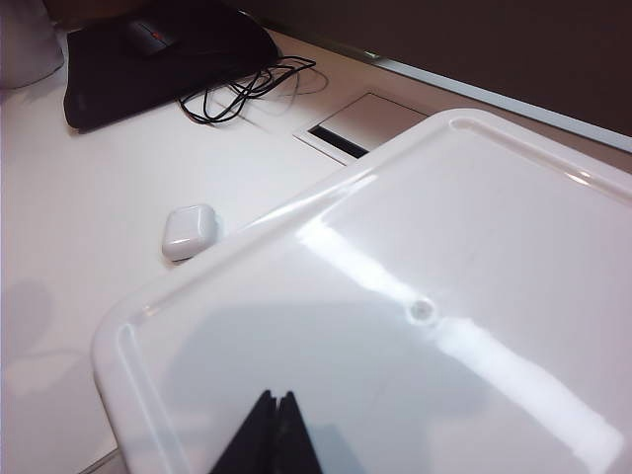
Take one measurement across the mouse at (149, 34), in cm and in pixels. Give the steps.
Actual size: about 5.1 cm
Edge pixels: (135, 49), (158, 26)
Size in the image = sqrt((158 - 135)^2 + (49 - 26)^2) = 33 px
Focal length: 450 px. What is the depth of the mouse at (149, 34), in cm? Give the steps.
Distance = focal length * actual size / size in the image = 450 * 5.1 / 33 = 69.5 cm
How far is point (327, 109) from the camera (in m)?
0.517
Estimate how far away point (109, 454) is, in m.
0.283
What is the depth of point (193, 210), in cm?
40.0
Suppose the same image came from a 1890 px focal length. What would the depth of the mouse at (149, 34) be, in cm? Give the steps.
Distance = focal length * actual size / size in the image = 1890 * 5.1 / 33 = 292.1 cm
